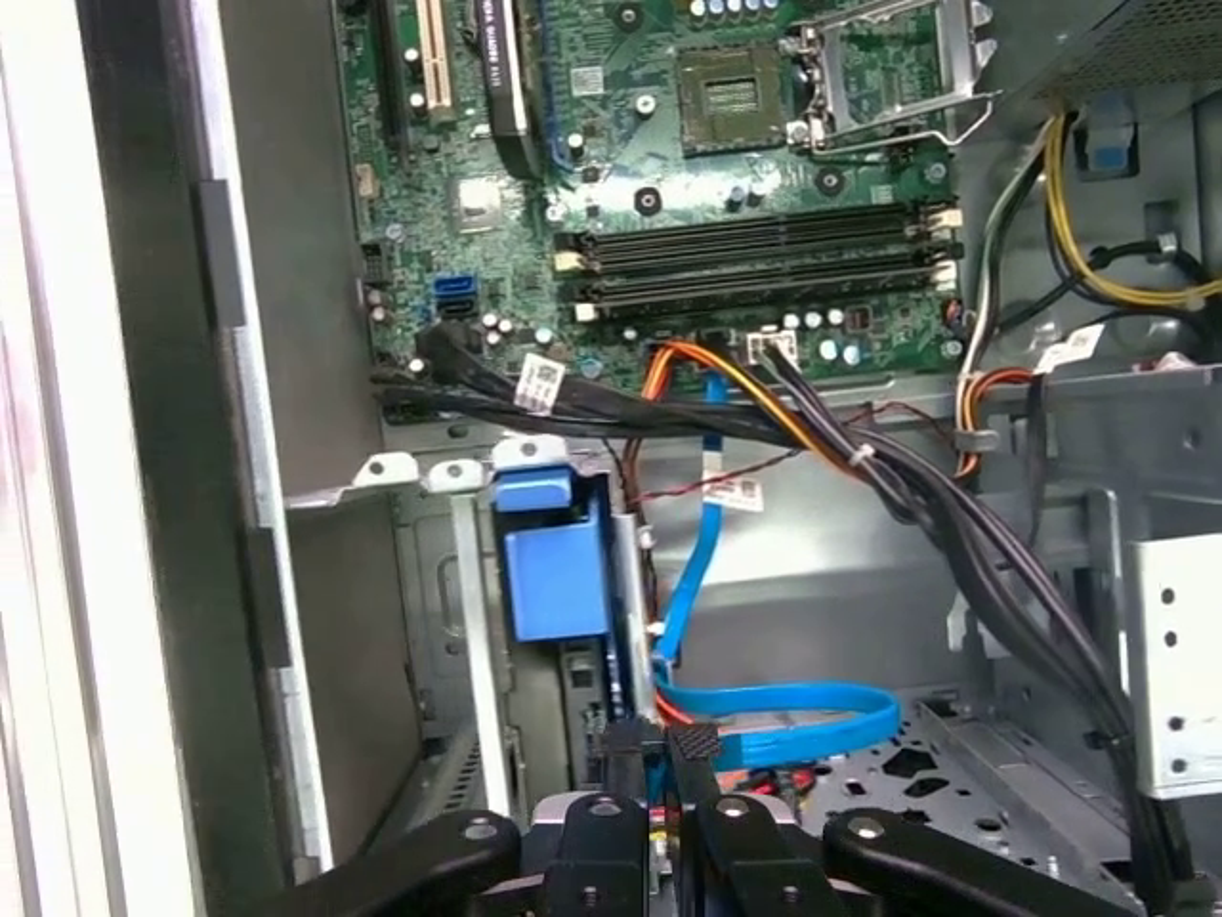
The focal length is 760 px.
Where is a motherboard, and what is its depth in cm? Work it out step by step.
Position in the image: (596, 180)
Edge pixels: (354, 194), (953, 194)
Apparent size = 953 - 354 = 599 px
Actual size ≈ 24.9 cm
Depth = focal length · actual size / apparent size = 760 · 24.9 / 599 = 31.6 cm
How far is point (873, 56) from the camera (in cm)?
31.0
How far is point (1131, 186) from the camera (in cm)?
32.1
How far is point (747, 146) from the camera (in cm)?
31.1
